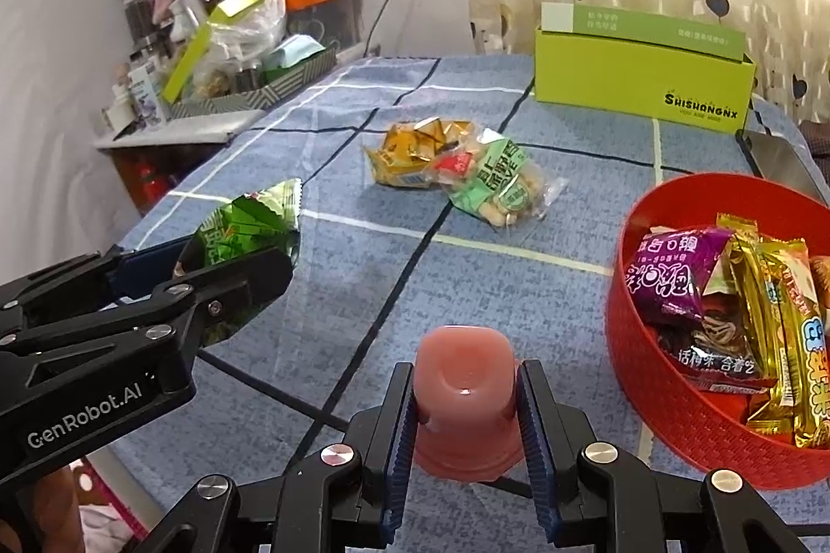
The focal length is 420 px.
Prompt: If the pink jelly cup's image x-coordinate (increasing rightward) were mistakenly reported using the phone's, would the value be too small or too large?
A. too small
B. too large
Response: B

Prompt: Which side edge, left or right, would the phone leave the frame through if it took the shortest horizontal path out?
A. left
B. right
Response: B

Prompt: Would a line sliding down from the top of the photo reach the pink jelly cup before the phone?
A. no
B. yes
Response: A

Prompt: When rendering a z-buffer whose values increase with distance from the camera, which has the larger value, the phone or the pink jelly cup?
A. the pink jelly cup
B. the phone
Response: B

